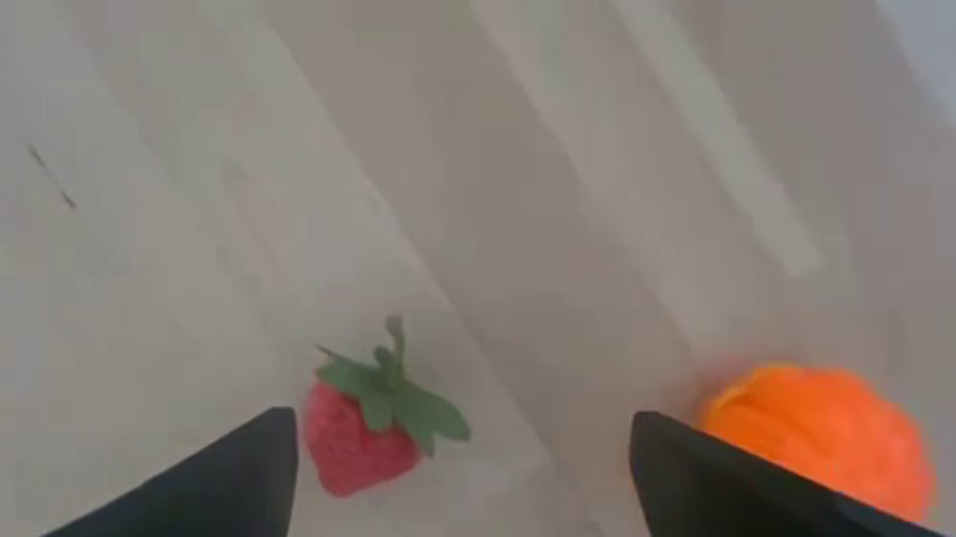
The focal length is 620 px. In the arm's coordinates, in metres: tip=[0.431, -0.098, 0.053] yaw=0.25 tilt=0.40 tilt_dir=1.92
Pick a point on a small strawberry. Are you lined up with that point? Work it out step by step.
Small strawberry: at (361, 432)
Spot straight below the gripper: (461, 420)
Gap right in the picture ≈ -0.025 m
Gap up in the picture ≈ -0.002 m
Picture right, in the arm's axes = (cos(yaw), sin(yaw)) = (cos(0.25), sin(0.25)) = (0.969, 0.247)
Picture up, in the arm's axes = (-sin(yaw), cos(yaw)) = (-0.247, 0.969)
Move = gap right * picture right + gap up * picture up = -0.025 * (0.969, 0.247) + (-0.002) * (-0.247, 0.969) = (-0.024, -0.008) m
Goal = tip + move = (0.431, -0.098) + (-0.024, -0.008) = (0.407, -0.106) m
Distance to move = sqrt((-0.024)^2 + (-0.008)^2) = 0.025 m
Lined up (within 0.02 m)? 0.025 >= 0.02, so no
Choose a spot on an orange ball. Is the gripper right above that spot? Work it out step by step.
Orange ball: at (818, 440)
Spot straight below the gripper: (461, 420)
Gap right in the picture ≈ 0.081 m
Gap up in the picture ≈ -0.002 m
Picture right, in the arm's axes = (cos(yaw), sin(yaw)) = (cos(0.25), sin(0.25)) = (0.969, 0.247)
Picture up, in the arm's axes = (-sin(yaw), cos(yaw)) = (-0.247, 0.969)
Move = gap right * picture right + gap up * picture up = 0.081 * (0.969, 0.247) + (-0.002) * (-0.247, 0.969) = (0.079, 0.018) m
Goal = tip + move = (0.431, -0.098) + (0.079, 0.018) = (0.510, -0.080) m
Distance to move = sqrt(0.079^2 + 0.018^2) = 0.081 m
Lined up (within 0.02 m)? 0.081 >= 0.02, so no
